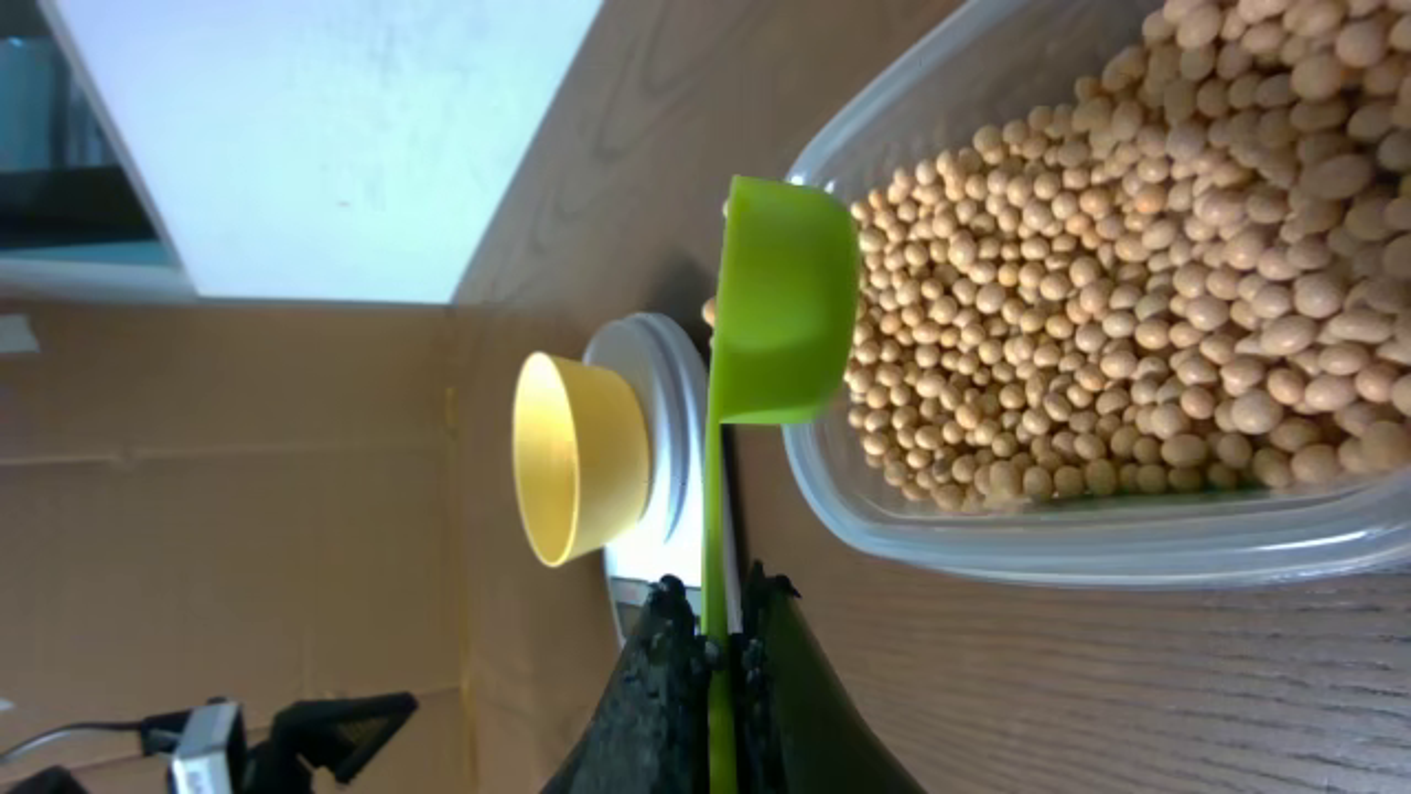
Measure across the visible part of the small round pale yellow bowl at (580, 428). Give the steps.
Actual span ≈ 9.9 cm
Opposite edges: (582, 365), (582, 554)
Apparent span = 554 - 365 = 189 px
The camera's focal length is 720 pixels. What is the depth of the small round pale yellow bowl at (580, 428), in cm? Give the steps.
Distance from the camera = focal length × actual span / apparent span = 720 × 9.9 / 189 = 37.7 cm
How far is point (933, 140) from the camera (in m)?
0.18
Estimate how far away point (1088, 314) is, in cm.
15.9
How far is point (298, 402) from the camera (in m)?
1.07
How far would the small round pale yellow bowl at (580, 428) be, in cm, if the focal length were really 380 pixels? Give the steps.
Distance from the camera = focal length × actual span / apparent span = 380 × 9.9 / 189 = 19.9 cm
